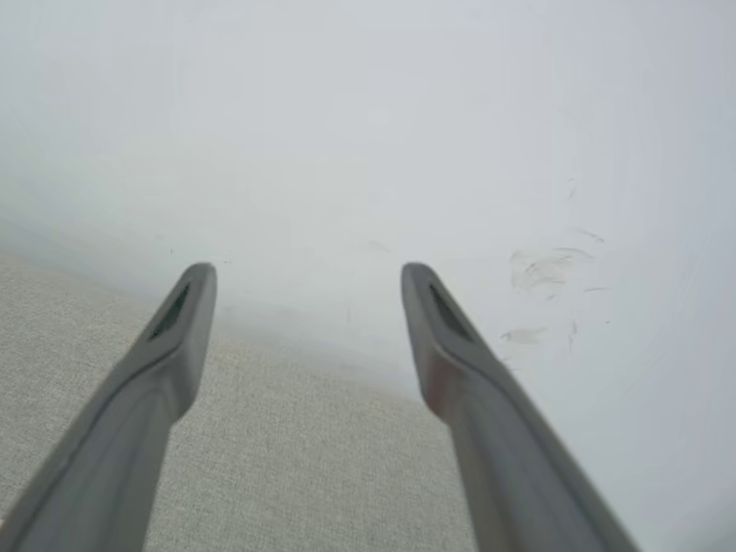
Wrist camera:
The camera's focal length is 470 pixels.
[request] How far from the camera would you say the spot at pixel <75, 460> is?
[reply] Estimated at 6 cm.
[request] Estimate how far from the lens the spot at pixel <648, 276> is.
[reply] I'd estimate 57 cm.
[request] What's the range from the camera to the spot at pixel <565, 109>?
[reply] Estimated at 48 cm.
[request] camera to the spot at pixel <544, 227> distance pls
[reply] Approximately 54 cm.
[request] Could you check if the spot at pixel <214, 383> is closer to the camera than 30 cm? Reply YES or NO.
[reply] NO
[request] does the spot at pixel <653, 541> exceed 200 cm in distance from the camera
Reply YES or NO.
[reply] NO
